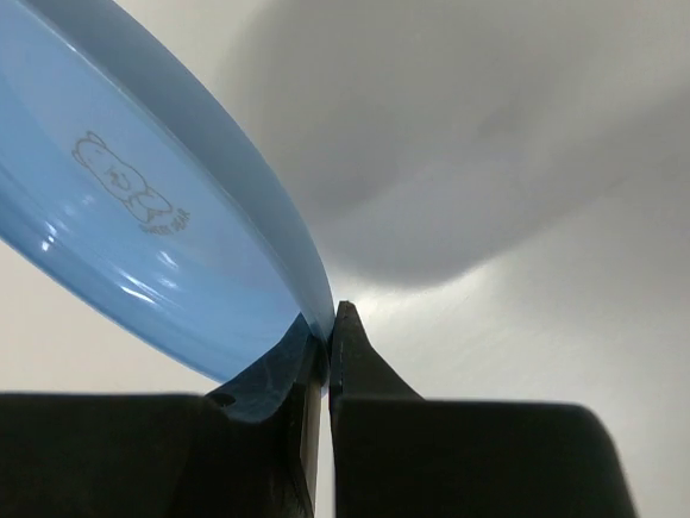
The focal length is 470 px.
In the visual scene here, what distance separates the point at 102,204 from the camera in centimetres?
17.7

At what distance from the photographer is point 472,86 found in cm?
23.3

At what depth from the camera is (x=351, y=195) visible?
0.897ft

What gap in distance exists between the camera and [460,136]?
0.240 m

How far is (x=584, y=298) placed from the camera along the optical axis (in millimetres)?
227

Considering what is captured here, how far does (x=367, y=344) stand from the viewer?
4.12 inches

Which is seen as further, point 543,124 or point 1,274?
point 1,274

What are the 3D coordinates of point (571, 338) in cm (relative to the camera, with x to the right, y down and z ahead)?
(11.4, 4.0, 23.4)

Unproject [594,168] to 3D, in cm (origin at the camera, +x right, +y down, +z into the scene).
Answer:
(11.7, -4.2, 21.6)

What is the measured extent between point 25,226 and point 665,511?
334mm

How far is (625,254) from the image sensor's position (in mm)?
216

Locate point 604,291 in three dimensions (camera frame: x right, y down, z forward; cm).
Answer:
(12.5, 1.5, 22.3)

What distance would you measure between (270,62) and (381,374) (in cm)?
24.5

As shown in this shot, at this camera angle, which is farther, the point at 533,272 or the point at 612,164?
the point at 533,272

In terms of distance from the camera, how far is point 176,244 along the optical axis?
6.75 inches

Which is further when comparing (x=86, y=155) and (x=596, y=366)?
(x=596, y=366)

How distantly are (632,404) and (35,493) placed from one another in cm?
26.0

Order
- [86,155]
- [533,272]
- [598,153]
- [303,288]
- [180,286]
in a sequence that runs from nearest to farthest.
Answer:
1. [303,288]
2. [86,155]
3. [180,286]
4. [598,153]
5. [533,272]

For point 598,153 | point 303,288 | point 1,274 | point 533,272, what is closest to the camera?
point 303,288

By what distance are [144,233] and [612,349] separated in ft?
0.719

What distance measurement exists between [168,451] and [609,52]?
0.241m

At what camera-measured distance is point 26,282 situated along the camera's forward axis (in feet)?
1.445

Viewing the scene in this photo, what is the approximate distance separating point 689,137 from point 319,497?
8.66 inches
